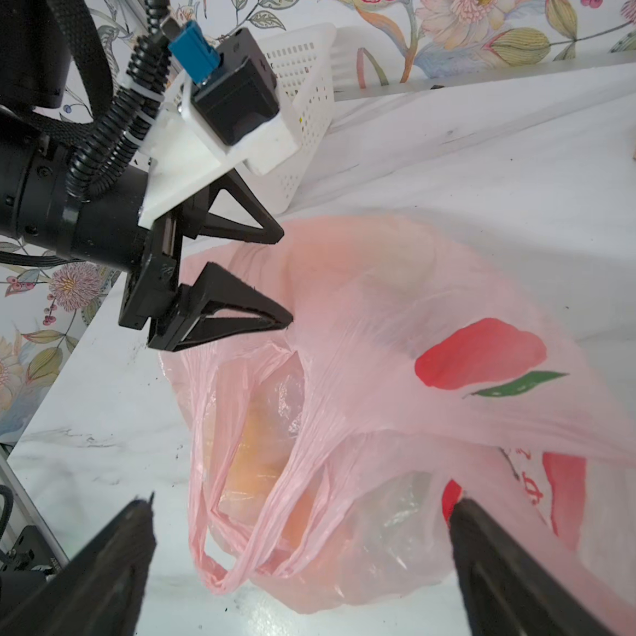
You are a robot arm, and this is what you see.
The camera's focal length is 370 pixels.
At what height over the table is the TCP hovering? ~24.2 centimeters.
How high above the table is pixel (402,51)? ~2.2 centimeters.
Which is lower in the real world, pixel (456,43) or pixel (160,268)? Pixel (456,43).
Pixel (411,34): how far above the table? ~4.1 centimeters.
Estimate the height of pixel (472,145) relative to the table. ~0.0 centimeters.
